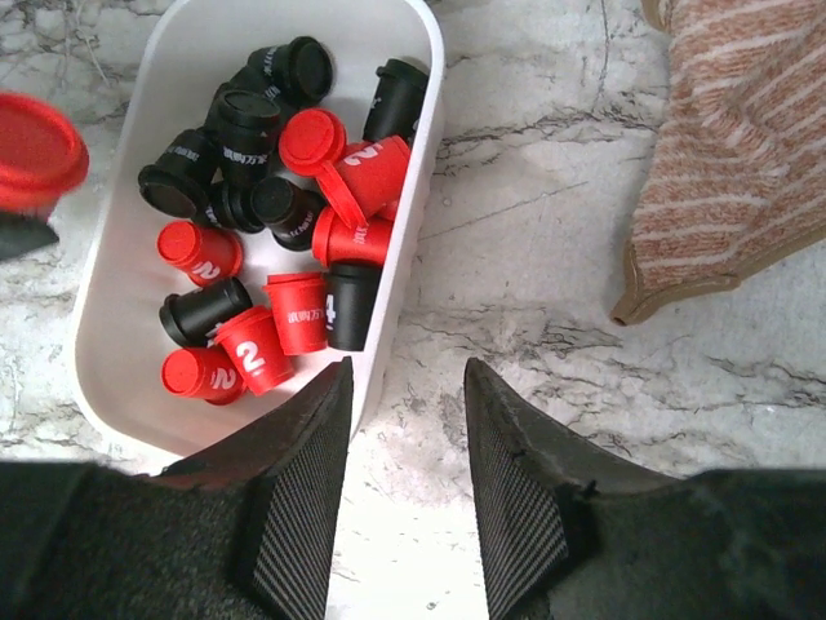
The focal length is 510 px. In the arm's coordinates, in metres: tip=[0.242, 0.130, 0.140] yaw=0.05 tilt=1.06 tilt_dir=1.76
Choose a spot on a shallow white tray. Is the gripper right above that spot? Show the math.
Shallow white tray: pixel (201, 41)
Where the gripper would land: (464, 384)
Gap right in the image ≈ -0.136 m
Gap up in the image ≈ 0.189 m
Image right, in the arm's axes = (cos(yaw), sin(yaw)) = (cos(0.05), sin(0.05)) = (0.999, 0.050)
Image up, in the arm's axes = (-sin(yaw), cos(yaw)) = (-0.050, 0.999)
Move = gap right * image right + gap up * image up = -0.136 * (0.999, 0.050) + 0.189 * (-0.050, 0.999) = (-0.145, 0.182) m
Goal = tip + move = (0.242, 0.130) + (-0.145, 0.182) = (0.097, 0.312) m
Distance to move = sqrt((-0.145)^2 + 0.182^2) = 0.233 m
Lined up (within 0.02 m)? 0.233 >= 0.02, so no
